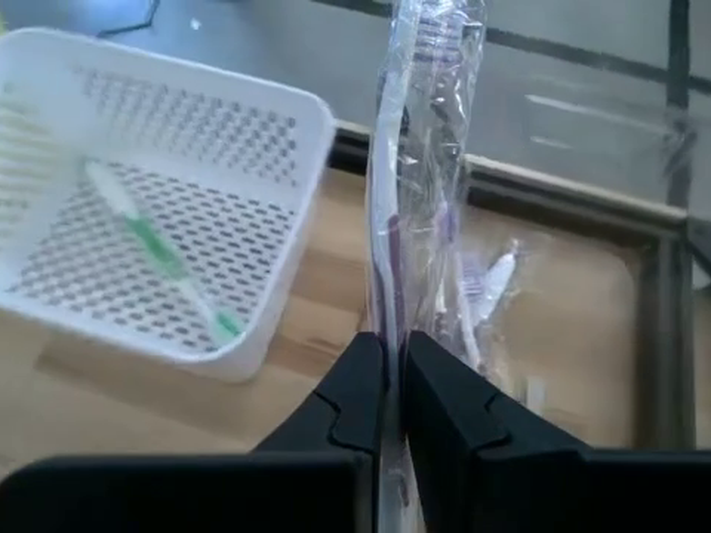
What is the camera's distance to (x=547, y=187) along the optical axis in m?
0.309

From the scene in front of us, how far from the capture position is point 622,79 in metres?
1.611

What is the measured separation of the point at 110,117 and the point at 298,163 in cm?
12.8

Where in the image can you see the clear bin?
(696, 191)

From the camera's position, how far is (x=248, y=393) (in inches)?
10.30

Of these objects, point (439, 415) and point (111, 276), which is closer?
point (439, 415)

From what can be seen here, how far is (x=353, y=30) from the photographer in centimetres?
163.5

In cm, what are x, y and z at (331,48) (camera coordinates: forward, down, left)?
(159.0, -72.8, 8.1)

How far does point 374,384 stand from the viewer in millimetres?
77

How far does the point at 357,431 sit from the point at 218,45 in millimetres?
1750

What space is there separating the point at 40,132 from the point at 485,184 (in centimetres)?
27.8

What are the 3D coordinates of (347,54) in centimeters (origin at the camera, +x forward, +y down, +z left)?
(158.0, -70.4, 2.7)

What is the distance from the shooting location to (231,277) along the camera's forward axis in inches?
11.31

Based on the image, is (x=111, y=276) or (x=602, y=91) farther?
(x=602, y=91)

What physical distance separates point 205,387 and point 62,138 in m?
0.185

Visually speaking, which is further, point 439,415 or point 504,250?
point 504,250

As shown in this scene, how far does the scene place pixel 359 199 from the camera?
1.050ft

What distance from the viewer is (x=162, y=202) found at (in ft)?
1.009
